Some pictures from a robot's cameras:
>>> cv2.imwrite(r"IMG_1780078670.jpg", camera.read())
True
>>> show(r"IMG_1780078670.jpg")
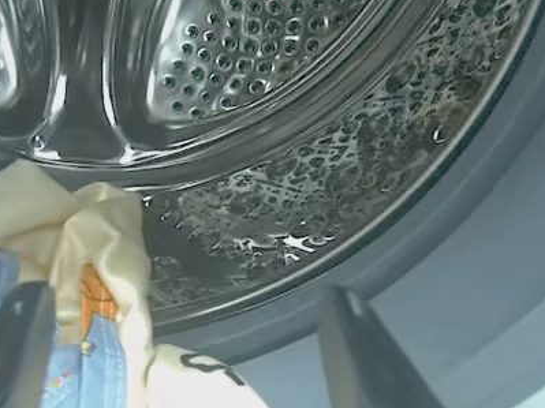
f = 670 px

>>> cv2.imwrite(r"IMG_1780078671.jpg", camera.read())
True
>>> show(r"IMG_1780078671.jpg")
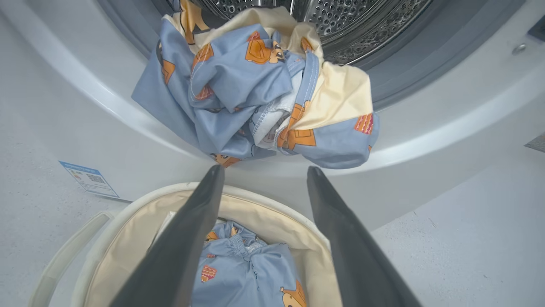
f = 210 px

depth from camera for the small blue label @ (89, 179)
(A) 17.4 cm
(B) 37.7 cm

B

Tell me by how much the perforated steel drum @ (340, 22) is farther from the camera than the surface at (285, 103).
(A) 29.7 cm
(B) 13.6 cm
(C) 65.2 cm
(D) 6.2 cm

A

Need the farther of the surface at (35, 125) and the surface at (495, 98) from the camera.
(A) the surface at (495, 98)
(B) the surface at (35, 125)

B

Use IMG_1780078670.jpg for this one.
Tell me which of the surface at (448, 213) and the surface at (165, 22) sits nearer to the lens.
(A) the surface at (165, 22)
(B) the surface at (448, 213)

B

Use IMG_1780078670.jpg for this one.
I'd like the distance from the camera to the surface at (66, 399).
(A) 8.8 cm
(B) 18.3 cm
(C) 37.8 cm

B

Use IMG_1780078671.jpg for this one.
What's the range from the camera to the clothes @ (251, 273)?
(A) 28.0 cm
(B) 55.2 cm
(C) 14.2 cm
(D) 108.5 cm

A

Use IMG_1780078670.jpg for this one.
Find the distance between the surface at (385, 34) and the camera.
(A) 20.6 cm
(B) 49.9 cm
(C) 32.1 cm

B

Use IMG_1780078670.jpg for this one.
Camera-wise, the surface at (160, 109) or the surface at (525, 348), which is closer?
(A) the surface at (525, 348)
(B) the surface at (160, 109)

A

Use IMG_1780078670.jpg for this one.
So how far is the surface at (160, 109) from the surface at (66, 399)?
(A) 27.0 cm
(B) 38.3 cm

B

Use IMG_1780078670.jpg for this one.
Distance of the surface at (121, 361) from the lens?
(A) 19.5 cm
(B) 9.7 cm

A

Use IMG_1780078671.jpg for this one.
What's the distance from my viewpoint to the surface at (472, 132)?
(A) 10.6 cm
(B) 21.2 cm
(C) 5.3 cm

B

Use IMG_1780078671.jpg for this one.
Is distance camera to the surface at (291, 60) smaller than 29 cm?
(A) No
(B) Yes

B

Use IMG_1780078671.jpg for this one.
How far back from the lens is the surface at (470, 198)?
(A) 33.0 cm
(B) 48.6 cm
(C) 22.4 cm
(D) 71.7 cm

D

